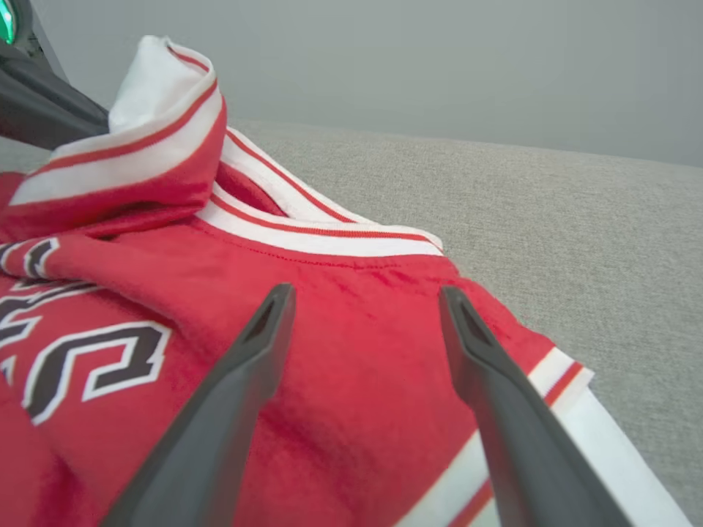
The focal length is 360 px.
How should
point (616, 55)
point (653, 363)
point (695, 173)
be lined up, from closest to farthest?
point (653, 363), point (695, 173), point (616, 55)

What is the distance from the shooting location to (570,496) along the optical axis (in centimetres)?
5.4

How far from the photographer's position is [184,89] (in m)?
0.162

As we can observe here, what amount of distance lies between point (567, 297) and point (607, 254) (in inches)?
1.89

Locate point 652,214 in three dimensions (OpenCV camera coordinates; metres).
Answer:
(0.194, -0.032, 0.226)

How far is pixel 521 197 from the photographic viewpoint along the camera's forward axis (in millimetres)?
236

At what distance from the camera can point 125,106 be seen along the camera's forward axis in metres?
0.147

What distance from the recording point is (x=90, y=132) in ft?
0.464

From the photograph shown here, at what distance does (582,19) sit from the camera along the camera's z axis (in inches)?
15.86

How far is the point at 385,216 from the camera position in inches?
8.56

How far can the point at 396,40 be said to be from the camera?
1.519ft

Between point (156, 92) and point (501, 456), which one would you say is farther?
point (156, 92)

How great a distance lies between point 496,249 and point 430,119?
1.261 feet

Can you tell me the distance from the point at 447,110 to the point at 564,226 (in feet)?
1.158

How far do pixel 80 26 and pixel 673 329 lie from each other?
32.91 inches

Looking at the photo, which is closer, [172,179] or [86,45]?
[172,179]

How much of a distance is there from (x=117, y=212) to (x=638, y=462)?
219mm

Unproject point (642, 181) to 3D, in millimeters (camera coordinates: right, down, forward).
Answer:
(217, -61, 261)

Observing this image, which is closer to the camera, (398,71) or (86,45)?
(398,71)

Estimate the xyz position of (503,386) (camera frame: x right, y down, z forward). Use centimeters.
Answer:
(3.1, 2.5, 7.3)

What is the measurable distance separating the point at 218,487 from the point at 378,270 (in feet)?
0.348

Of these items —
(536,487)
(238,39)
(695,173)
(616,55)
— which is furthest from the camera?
(238,39)

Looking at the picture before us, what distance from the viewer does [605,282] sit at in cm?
17.8
